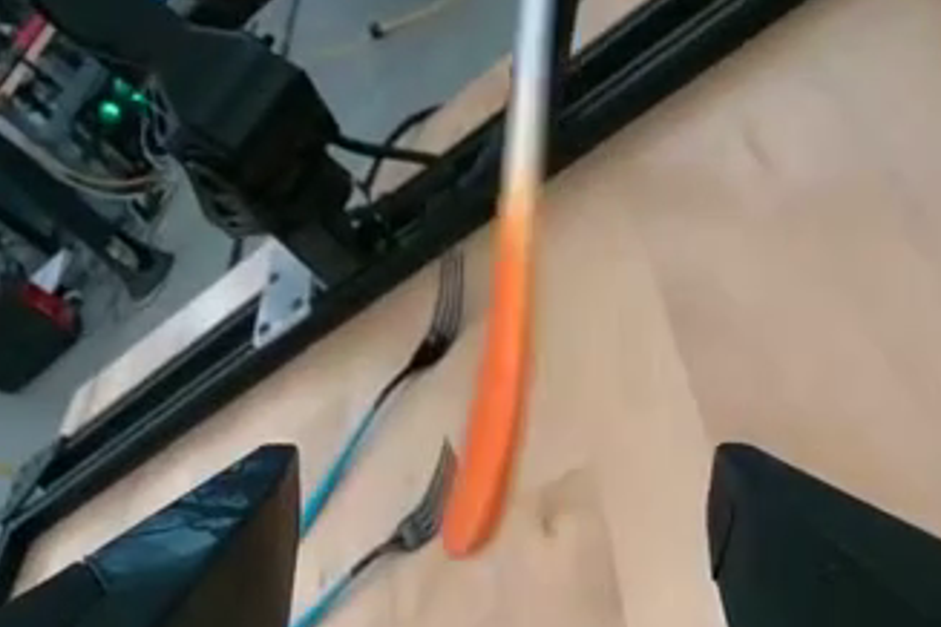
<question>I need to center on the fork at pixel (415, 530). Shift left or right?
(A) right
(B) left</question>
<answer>B</answer>
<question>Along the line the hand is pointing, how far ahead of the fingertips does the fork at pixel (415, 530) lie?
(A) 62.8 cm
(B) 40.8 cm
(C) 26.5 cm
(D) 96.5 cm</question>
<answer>C</answer>
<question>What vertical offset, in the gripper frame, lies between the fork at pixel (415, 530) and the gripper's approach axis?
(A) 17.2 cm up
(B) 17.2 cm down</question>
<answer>B</answer>
